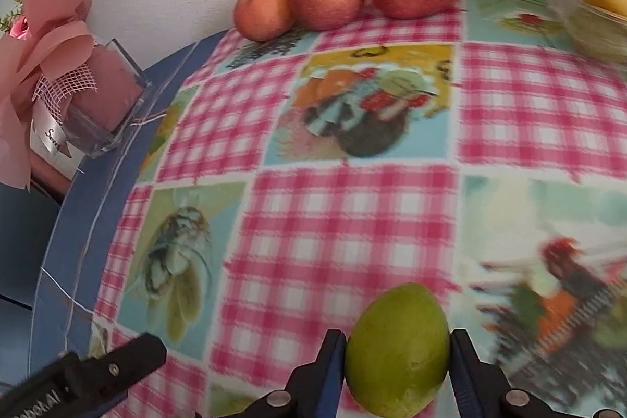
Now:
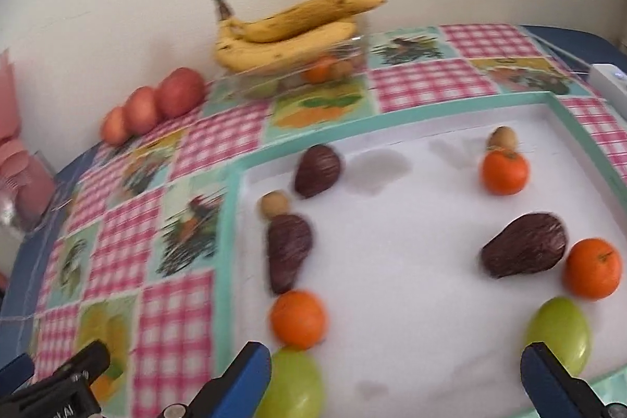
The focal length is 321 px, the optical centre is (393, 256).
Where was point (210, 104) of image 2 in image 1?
[476, 19]
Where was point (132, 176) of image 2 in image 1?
[326, 106]
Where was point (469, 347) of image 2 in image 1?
out of view
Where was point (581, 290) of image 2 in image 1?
out of view
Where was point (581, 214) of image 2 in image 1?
out of view
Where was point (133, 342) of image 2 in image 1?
out of view
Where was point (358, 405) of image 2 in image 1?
out of view
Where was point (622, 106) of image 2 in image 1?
out of view
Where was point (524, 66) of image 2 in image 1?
out of view
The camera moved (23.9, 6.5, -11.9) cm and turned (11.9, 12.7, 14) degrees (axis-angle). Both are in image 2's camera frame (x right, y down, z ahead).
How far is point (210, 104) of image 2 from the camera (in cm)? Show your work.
In image 1: (476, 19)
Lens distortion: too large to triangulate
Estimated depth ~ 36.7 cm
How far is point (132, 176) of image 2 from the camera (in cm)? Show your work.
In image 1: (326, 106)
Lens distortion: too large to triangulate
Estimated depth ~ 30.5 cm
